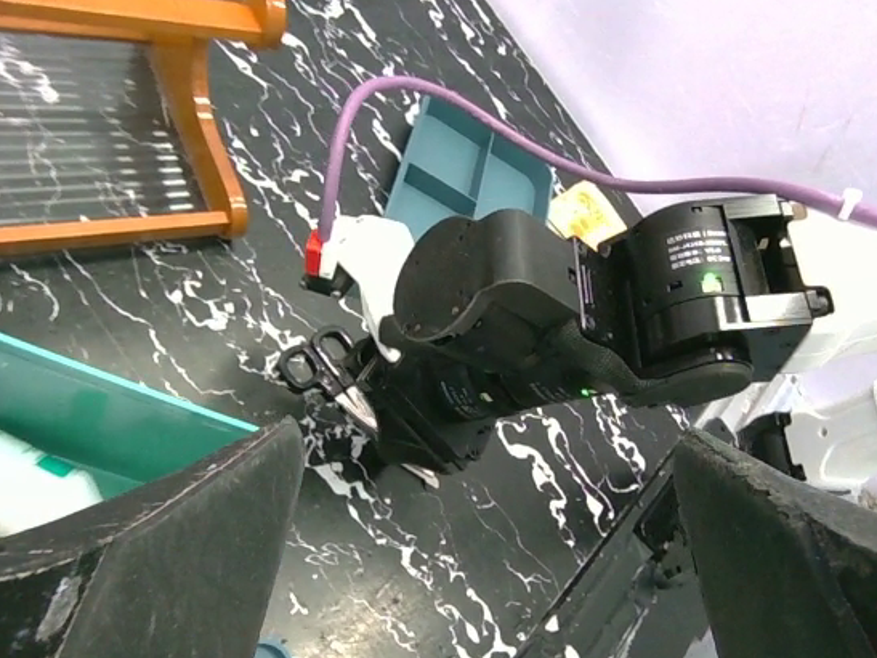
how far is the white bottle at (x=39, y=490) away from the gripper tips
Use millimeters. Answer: 262 mm from the fingertips.
